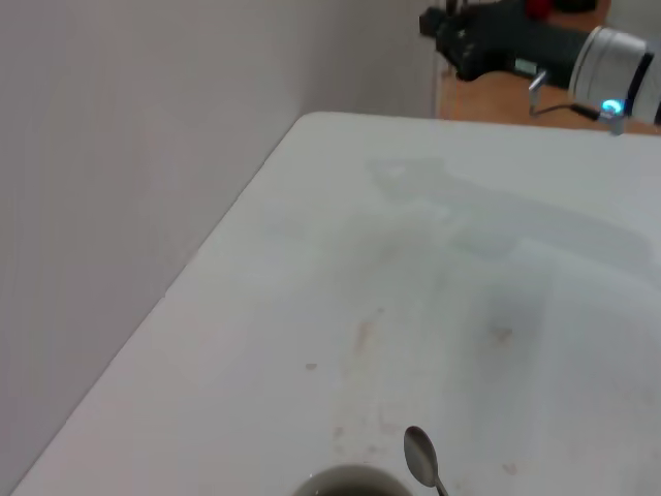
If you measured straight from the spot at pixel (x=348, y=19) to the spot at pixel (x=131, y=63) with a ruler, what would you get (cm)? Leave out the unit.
49.7
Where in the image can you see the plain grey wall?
(x=124, y=186)
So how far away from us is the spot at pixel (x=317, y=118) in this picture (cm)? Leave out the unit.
83.2
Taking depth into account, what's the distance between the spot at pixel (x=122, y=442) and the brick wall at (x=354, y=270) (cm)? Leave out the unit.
Not in view.
